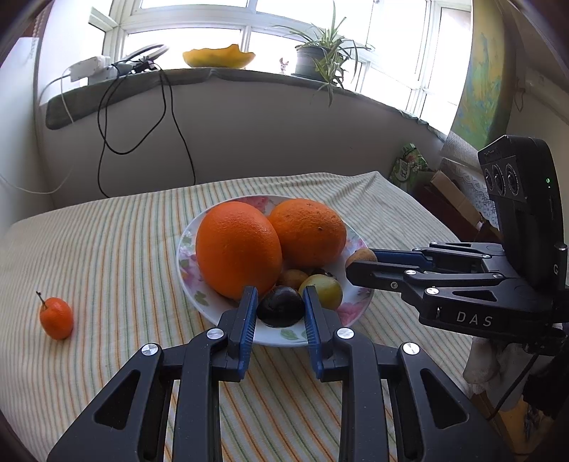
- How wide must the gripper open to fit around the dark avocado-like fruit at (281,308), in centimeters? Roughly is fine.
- It's about 2 cm across.
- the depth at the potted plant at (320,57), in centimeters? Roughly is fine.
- Looks like 39 cm.
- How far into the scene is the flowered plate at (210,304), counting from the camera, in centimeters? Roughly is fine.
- That's 14 cm.
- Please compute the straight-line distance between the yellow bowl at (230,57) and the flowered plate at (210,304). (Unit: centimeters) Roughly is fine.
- Around 51 cm, point to point.
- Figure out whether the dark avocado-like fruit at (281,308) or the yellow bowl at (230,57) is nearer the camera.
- Closer: the dark avocado-like fruit
